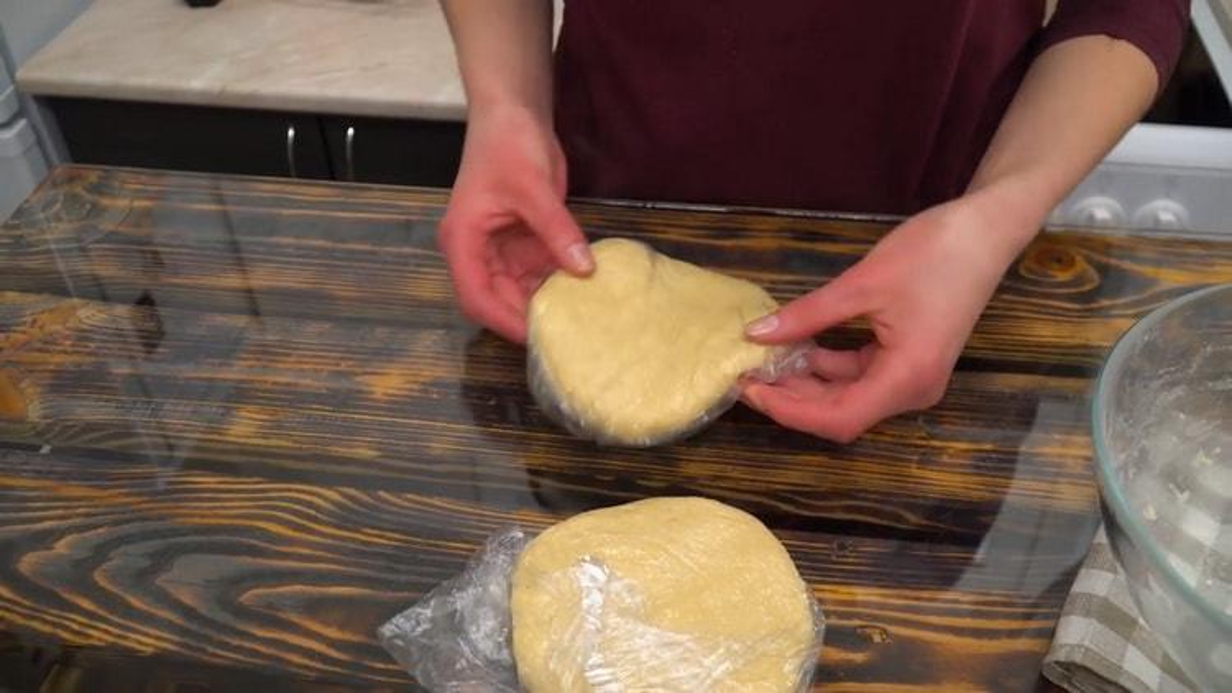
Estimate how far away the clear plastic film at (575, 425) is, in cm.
81.2
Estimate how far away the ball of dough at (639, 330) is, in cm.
82.7
